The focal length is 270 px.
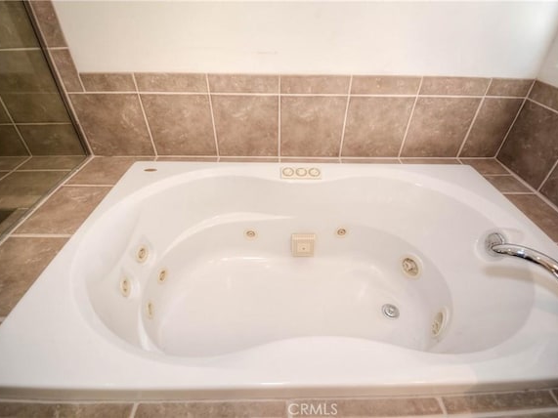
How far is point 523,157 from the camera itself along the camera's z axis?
1067 mm

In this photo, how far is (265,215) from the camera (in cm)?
119

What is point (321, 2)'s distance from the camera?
87cm

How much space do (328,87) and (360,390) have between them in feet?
3.16

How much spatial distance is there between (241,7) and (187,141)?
0.54 meters

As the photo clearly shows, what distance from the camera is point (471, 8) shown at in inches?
34.5

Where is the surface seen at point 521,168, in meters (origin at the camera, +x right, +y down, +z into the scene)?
(1.00, -0.17, 1.08)

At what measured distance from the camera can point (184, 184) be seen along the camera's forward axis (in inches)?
42.8

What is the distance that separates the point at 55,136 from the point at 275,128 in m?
0.94

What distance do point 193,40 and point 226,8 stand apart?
0.51ft

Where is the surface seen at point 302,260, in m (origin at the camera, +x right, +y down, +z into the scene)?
(0.11, 0.24, 1.25)

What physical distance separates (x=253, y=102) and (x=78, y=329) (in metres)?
0.90

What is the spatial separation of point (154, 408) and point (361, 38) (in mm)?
1192

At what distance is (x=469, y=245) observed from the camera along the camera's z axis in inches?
37.8

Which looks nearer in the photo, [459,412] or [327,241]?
[459,412]

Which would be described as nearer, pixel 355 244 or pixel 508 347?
pixel 508 347

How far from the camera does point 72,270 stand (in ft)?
2.39

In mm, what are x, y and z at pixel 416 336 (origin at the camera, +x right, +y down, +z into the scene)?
(526, 486, 1004)

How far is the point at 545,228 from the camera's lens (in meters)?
0.86

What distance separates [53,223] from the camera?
2.86 ft

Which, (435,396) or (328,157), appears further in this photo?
(328,157)
